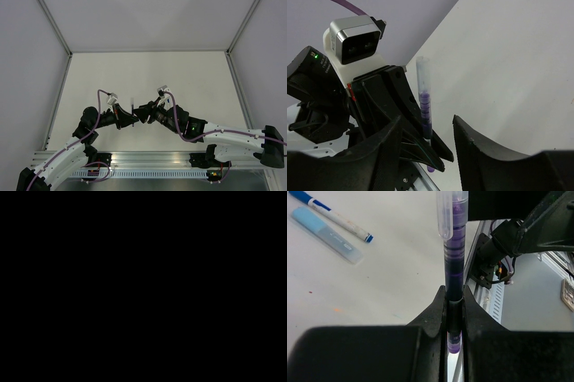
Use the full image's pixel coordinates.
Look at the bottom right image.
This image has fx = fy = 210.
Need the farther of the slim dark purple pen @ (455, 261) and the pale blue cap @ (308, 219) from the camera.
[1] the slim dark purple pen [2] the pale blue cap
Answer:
2
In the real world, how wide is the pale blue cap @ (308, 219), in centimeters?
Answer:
2.4 centimeters
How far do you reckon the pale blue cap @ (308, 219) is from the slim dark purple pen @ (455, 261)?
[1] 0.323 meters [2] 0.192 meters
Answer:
1
